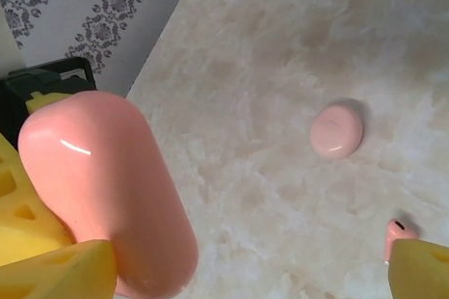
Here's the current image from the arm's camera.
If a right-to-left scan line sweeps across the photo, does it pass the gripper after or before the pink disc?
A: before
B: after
B
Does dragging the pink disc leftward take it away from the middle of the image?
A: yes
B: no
B
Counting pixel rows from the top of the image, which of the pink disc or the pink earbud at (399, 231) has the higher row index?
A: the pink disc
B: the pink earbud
B
